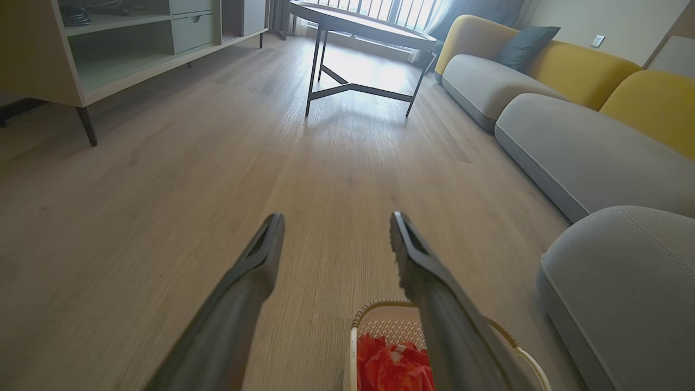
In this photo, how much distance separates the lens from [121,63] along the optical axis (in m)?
0.967

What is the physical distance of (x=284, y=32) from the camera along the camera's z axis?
2.906 m

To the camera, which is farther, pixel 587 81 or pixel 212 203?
pixel 587 81

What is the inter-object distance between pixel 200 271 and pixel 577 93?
90.40 inches

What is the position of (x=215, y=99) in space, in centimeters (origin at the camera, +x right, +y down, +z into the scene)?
(-63.9, -43.5, 131.4)

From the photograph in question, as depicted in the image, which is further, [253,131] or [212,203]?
[253,131]

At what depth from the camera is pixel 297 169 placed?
3.242ft

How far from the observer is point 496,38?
2.401 metres

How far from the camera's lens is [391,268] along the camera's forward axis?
2.319ft

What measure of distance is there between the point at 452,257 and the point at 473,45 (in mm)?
2454

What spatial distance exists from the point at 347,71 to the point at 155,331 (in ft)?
7.378

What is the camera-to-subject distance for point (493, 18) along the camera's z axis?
113.50 inches

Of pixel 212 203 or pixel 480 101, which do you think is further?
pixel 480 101

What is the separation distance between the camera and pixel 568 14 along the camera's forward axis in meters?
2.287

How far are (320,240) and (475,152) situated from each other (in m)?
1.130

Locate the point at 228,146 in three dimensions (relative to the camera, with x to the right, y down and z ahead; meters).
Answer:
(-0.441, -0.152, 1.013)

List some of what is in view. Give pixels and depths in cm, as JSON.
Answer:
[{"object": "seat", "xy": [624, 288], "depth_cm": 47.0}, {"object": "basket", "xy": [380, 311], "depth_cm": 46.1}]

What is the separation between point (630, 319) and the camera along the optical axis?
1.465 feet
